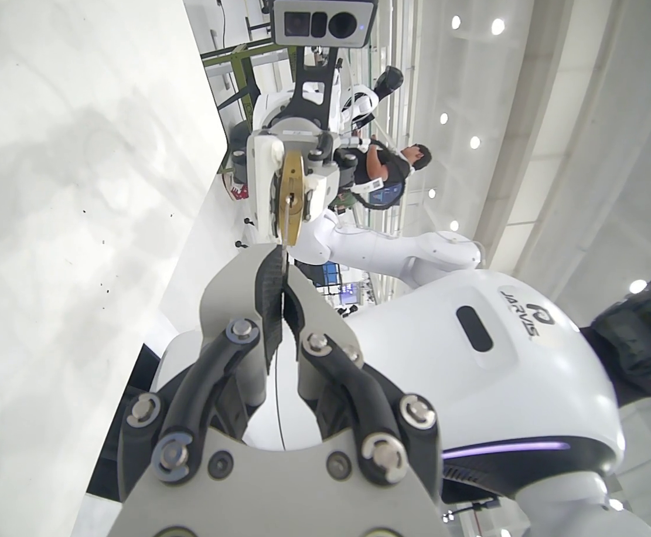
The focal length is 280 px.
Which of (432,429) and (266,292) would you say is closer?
(432,429)

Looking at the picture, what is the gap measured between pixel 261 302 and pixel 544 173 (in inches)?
210.48

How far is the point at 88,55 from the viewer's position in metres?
0.248

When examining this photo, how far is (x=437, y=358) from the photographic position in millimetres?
364

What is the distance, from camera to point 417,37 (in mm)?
4374

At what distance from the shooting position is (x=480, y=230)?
5.308m

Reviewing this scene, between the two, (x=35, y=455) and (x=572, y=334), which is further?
(x=572, y=334)

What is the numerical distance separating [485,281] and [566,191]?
5.002 metres

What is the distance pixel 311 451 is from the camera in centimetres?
6.0

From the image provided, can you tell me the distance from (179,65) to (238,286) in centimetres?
55.7

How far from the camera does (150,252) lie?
336 millimetres

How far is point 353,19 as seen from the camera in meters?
0.171

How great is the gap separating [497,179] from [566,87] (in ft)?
4.747

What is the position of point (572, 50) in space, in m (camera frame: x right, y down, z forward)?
(2.896, -2.530, 3.283)

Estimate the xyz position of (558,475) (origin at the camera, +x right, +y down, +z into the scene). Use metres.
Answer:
(0.254, 0.224, 0.310)

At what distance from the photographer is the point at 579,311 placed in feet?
13.434

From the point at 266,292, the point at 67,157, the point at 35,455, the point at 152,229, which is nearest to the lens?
the point at 266,292

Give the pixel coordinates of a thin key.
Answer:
(284,258)
